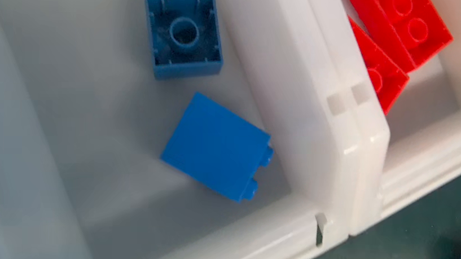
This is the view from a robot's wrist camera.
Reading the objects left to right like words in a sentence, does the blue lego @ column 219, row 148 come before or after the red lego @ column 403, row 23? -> before
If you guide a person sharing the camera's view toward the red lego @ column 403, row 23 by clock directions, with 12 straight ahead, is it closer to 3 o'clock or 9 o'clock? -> 3 o'clock
